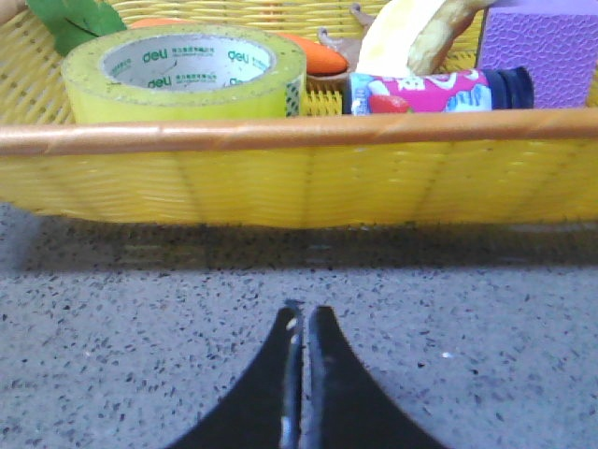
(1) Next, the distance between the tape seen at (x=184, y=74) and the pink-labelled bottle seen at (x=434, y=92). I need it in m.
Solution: 0.140 meters
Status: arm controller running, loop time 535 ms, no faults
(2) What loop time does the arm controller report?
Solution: 535 ms
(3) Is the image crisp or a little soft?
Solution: A little soft and grainy
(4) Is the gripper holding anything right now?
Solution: No, the gripper isn't holding anything.
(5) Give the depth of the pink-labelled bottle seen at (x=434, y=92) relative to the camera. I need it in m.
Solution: 0.202 meters
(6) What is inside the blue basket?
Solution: The basket is yellow, not blue; it holds tape and other items
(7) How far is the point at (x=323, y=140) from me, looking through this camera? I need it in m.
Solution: 0.138 meters
